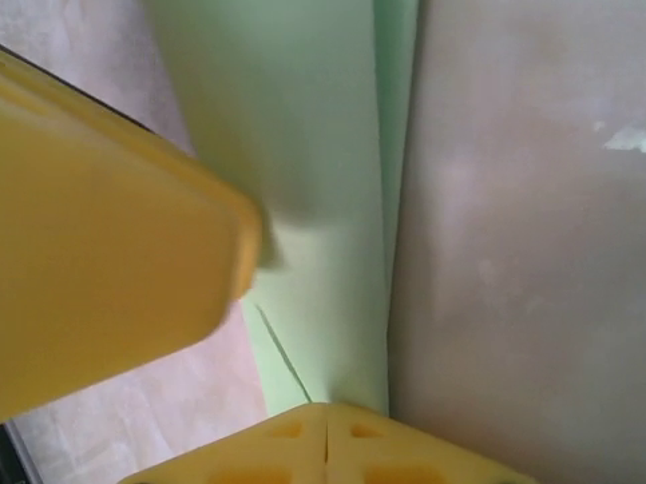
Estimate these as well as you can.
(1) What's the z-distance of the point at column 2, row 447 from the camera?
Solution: 35.3 centimetres
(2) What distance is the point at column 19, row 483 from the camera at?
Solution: 32.4 centimetres
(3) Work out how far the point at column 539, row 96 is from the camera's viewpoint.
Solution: 6.6 centimetres
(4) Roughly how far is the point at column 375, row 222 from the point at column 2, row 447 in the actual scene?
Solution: 37.4 centimetres
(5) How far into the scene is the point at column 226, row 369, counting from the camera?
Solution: 13.3 centimetres
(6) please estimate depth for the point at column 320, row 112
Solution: 9.3 centimetres
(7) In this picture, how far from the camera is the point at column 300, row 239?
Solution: 10.1 centimetres
